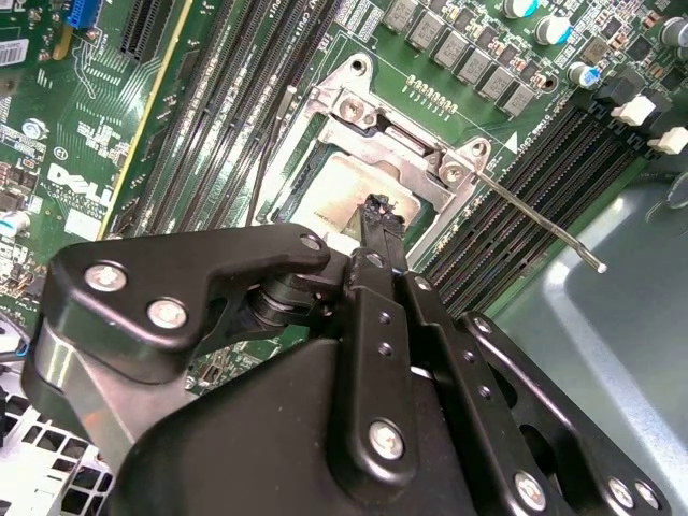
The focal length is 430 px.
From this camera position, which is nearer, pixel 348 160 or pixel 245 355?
pixel 348 160

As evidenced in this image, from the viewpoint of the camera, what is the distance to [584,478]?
84mm

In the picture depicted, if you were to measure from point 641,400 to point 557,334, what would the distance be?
1.64 inches

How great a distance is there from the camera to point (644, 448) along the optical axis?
12.7 centimetres

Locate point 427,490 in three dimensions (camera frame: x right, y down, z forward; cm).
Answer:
(1.3, 3.7, 6.6)

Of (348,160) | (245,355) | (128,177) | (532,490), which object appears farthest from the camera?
(245,355)

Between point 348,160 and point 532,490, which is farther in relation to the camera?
point 348,160

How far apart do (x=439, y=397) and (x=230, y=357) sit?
0.156m

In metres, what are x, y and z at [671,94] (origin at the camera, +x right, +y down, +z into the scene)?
(0.121, -0.060, 0.155)

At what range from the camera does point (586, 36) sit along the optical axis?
145 mm

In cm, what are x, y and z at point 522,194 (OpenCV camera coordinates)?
(7.4, -2.5, 17.4)

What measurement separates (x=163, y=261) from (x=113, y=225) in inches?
3.54

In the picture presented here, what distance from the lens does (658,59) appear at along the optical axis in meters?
0.149

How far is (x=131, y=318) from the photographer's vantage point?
0.064 metres

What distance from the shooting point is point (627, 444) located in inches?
5.16

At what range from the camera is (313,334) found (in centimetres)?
11.3

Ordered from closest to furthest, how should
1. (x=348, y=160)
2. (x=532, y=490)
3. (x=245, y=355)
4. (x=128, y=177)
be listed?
(x=532, y=490), (x=128, y=177), (x=348, y=160), (x=245, y=355)

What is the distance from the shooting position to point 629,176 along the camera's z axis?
0.561ft

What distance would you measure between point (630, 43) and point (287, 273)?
14.4 centimetres

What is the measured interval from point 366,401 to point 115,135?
148 millimetres

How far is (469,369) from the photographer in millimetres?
90

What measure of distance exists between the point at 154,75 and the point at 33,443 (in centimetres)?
21.3
